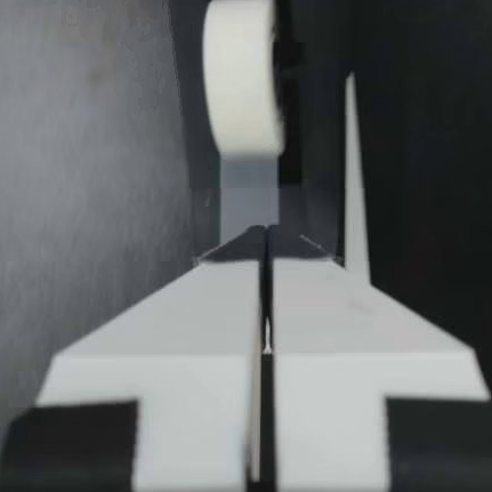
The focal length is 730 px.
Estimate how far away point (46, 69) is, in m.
0.294
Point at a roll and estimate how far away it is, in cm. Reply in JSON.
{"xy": [246, 118], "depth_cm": 22.4}
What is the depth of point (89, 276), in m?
0.297
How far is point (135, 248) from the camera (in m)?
0.293
